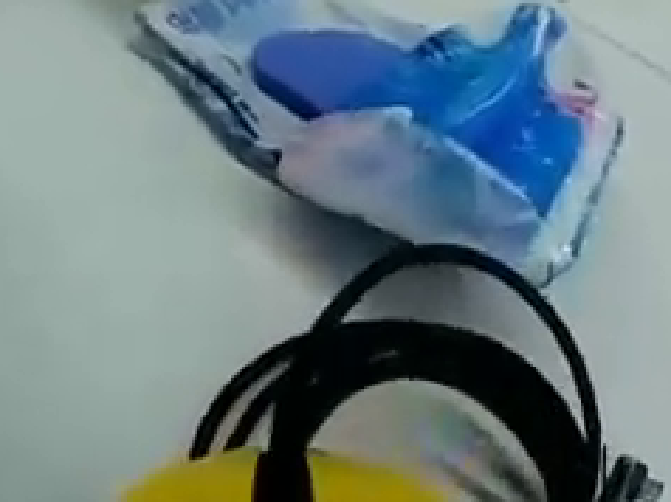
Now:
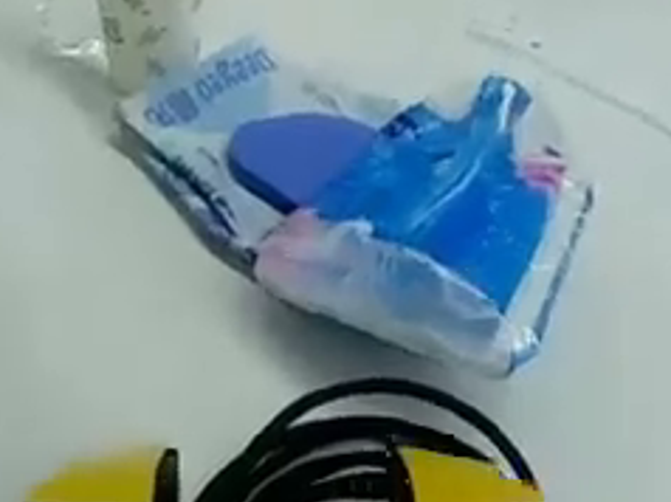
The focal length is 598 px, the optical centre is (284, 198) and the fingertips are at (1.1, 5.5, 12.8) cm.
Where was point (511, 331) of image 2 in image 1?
[550, 239]
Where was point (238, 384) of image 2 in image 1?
[257, 294]
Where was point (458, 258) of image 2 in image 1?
[495, 160]
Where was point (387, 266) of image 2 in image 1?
[425, 157]
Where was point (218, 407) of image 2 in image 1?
[237, 318]
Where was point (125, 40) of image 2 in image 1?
out of view
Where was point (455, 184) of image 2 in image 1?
[489, 97]
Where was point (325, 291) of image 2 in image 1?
[356, 188]
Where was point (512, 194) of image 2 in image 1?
[543, 119]
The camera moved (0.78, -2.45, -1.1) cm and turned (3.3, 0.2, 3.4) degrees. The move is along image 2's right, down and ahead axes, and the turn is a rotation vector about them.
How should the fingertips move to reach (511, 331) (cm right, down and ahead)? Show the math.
Same point in image 1: (550, 239)
Lens distortion: too large to triangulate
Estimated depth ≈ 17.5 cm
Right of the camera ≈ 7.1 cm
Down from the camera ≈ 4.2 cm
From the fingertips = (right, down, depth) - fingertips = (7.1, 4.2, 17.5) - (1.1, 5.5, 12.8) = (6.0, -1.3, 4.7) cm
Would closing now pinch that exact spot? no
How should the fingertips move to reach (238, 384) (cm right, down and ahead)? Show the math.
Same point in image 1: (257, 294)
Lens distortion: too large to triangulate
Estimated depth ≈ 20.0 cm
Right of the camera ≈ -1.6 cm
Down from the camera ≈ 6.5 cm
From the fingertips = (right, down, depth) - fingertips = (-1.6, 6.5, 20.0) - (1.1, 5.5, 12.8) = (-2.7, 1.0, 7.2) cm
Would closing now pinch that exact spot? no
